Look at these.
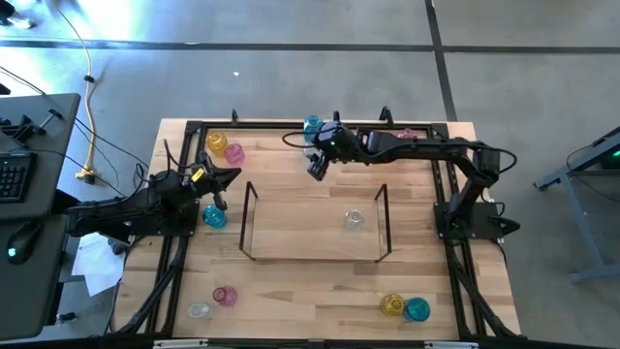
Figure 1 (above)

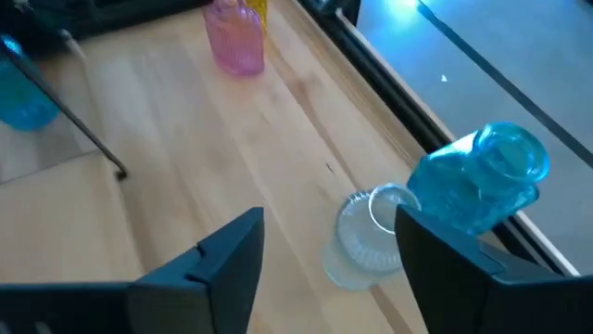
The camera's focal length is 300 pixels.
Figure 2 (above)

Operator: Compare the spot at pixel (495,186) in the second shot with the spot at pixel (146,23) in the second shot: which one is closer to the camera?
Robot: spot at pixel (495,186) in the second shot
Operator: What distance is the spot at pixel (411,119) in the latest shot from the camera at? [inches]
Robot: 13.8
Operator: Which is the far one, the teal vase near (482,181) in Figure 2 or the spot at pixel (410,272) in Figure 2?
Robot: teal vase near (482,181) in Figure 2
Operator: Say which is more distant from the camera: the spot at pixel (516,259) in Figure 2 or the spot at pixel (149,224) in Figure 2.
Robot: spot at pixel (149,224) in Figure 2
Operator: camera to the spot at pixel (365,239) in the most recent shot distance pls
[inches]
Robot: 7.5
